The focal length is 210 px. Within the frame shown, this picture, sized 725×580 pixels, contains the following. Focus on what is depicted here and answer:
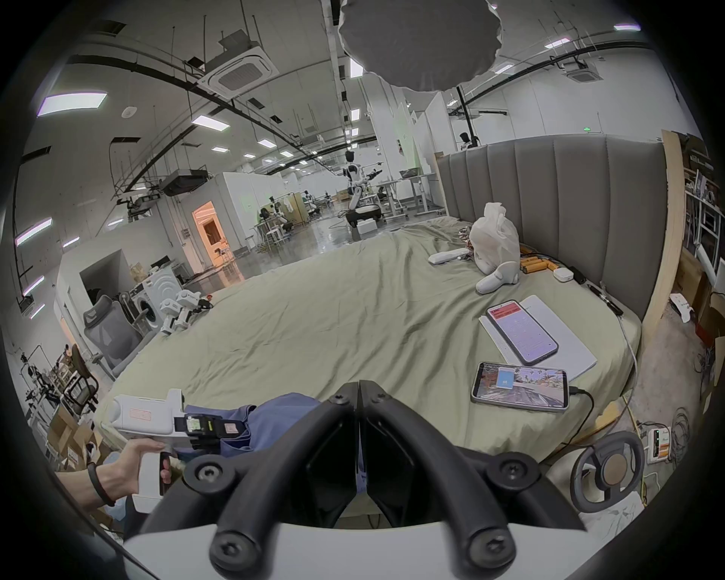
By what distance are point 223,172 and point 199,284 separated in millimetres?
3802

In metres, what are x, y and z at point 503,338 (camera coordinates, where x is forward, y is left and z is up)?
(0.333, -0.258, -0.088)

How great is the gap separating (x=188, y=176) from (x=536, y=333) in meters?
8.047

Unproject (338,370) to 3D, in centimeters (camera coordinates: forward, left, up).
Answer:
(39.1, 4.8, -15.4)

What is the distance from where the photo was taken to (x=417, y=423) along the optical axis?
66mm

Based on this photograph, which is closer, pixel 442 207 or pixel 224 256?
pixel 442 207

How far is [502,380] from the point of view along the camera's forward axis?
25.9 centimetres

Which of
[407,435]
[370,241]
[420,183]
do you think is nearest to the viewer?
[407,435]

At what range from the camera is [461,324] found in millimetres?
401

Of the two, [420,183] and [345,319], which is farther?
[420,183]

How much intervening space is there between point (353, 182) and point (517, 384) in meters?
4.286

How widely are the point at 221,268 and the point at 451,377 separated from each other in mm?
6823

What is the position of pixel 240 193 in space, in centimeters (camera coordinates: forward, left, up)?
(606.9, 416.0, 331.8)

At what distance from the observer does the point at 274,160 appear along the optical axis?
251.45 inches

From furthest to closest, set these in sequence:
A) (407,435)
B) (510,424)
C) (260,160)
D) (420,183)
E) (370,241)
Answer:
(260,160), (420,183), (370,241), (510,424), (407,435)

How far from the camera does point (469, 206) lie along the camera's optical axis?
0.870 metres

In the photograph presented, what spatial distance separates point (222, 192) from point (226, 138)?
2013 mm

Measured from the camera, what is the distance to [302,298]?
0.731 metres

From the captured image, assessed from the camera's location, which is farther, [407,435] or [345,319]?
[345,319]

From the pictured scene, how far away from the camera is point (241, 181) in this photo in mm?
6106

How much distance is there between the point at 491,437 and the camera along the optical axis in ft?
0.654

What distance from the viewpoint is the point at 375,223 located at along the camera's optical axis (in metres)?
3.619

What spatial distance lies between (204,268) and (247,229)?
2.238 m
